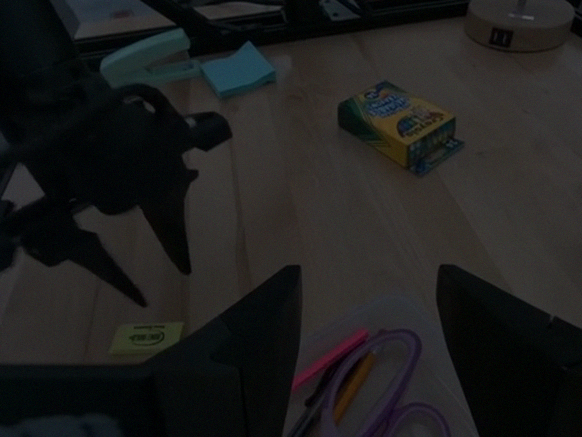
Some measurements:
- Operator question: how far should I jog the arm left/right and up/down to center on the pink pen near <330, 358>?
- left by 0.010 metres and down by 0.124 metres
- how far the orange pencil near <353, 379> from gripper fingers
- 0.171 metres
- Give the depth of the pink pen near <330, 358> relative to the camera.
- 0.260 metres
